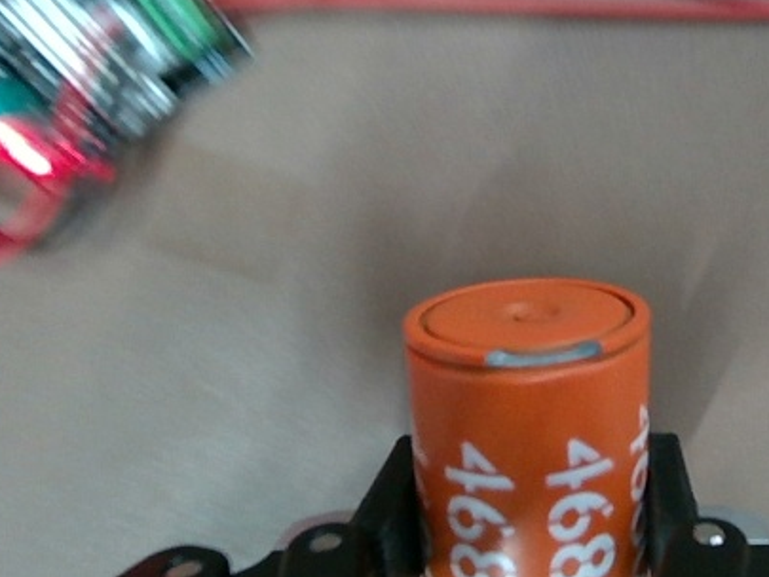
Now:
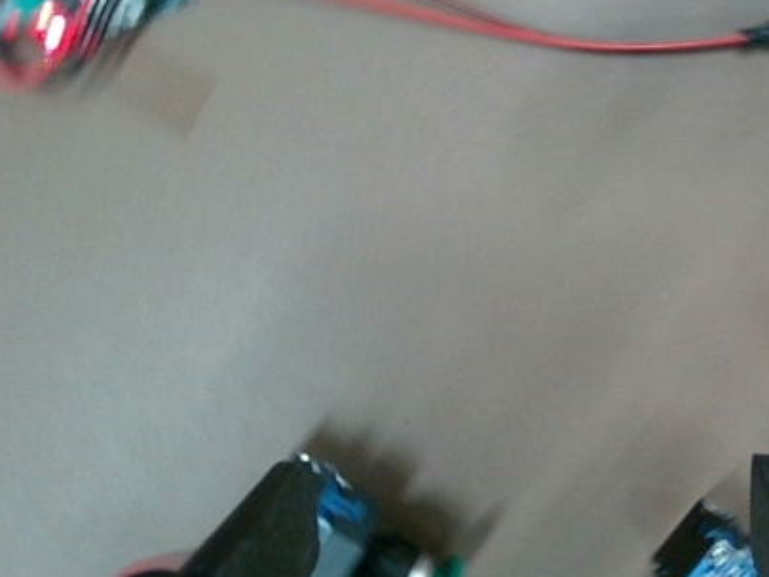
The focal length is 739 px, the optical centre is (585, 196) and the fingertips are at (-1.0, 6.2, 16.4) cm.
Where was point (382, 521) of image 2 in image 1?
out of view
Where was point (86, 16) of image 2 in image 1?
[82, 116]
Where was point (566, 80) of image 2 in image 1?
out of view
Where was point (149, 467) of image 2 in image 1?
out of view
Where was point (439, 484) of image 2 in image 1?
out of view
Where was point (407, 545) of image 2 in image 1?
out of view
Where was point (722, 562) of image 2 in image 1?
out of view
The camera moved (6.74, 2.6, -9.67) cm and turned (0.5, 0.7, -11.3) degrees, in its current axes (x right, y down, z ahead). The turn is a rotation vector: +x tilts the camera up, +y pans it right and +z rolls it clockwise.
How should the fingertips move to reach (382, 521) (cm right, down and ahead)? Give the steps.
Match in image 1: out of view, so can't triangulate
Depth by eye ~ 28.1 cm
Right of the camera ~ -7.8 cm
Down from the camera ~ 12.5 cm
From the fingertips = (right, down, depth) - fingertips = (-7.8, 12.5, 28.1) - (-1.0, 6.2, 16.4) = (-6.8, 6.3, 11.7) cm
If I closed now, would that point be between the fingertips? no
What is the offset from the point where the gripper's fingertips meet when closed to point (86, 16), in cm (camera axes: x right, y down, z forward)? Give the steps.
Match in image 1: (82, 116)
Lens distortion: small, but the parallax is too slight for a reliable depth
Depth by eye ~ 23.1 cm
Right of the camera ~ -15.8 cm
Down from the camera ~ -5.7 cm
From the fingertips = (right, down, depth) - fingertips = (-15.8, -5.7, 23.1) - (-1.0, 6.2, 16.4) = (-14.8, -11.9, 6.7) cm
If I closed now, would that point be between the fingertips? no
